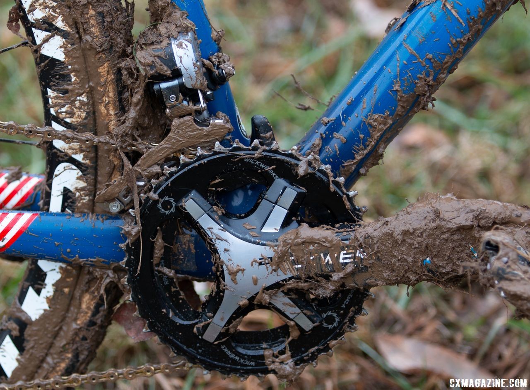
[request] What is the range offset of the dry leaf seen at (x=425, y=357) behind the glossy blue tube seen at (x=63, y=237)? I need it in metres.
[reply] Roughly 0.222 meters.
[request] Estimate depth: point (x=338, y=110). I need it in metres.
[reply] Roughly 0.609 meters.
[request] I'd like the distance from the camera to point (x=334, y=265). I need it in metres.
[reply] Roughly 0.572 meters.
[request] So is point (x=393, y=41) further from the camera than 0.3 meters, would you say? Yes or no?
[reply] Yes.
